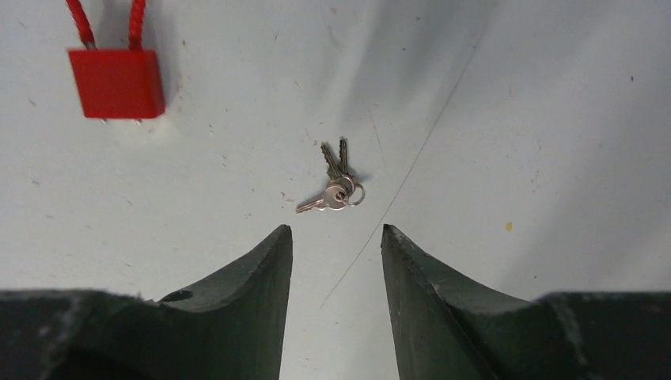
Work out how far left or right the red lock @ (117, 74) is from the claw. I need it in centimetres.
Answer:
The lateral move that lines the hand up with the red lock @ (117, 74) is 9.9 cm to the left.
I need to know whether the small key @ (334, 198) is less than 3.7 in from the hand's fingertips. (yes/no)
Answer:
Yes
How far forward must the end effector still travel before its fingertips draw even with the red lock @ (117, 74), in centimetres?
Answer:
For the fingertips to be even with the red lock @ (117, 74), the arm must advance 5.5 cm.
